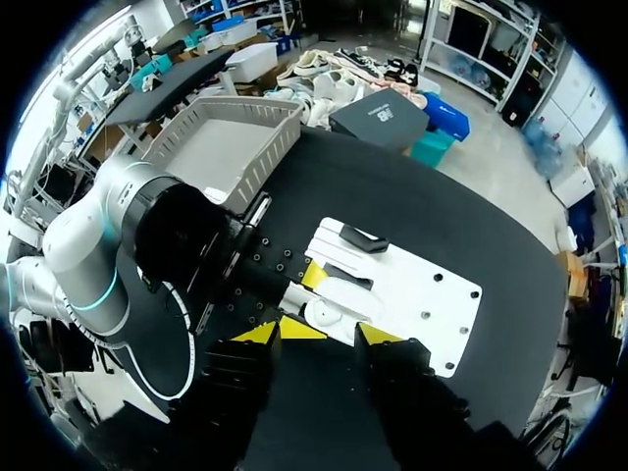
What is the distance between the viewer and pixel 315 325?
135 millimetres

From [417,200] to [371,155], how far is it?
0.124 meters

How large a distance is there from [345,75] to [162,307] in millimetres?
1031

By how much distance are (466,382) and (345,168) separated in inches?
17.45

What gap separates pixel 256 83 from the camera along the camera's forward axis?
3.751 ft

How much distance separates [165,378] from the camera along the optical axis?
25.8 centimetres

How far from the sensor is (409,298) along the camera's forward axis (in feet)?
0.896

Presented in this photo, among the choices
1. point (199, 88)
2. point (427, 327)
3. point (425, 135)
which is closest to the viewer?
point (427, 327)

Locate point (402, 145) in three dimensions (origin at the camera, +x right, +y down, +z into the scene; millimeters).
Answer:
(295, -352, 619)

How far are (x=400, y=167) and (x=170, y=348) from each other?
1.818 ft

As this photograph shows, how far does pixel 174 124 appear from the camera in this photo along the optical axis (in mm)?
363

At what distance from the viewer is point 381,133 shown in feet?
1.779

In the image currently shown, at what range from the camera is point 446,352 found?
0.792 ft

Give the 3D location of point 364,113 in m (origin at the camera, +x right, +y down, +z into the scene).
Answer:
(0.151, -0.434, 0.562)

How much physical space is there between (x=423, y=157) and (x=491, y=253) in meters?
0.957

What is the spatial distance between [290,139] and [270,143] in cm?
9.0

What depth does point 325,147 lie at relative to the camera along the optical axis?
14.76 inches

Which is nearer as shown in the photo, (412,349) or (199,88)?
(412,349)

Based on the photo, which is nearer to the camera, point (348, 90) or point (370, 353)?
point (370, 353)

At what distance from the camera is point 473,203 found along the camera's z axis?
0.319m

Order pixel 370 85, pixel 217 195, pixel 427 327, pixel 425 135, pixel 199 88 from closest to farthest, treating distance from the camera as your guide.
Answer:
1. pixel 427 327
2. pixel 217 195
3. pixel 370 85
4. pixel 425 135
5. pixel 199 88

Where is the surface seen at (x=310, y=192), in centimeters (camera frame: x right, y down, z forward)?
(-1.3, -9.2, 34.5)
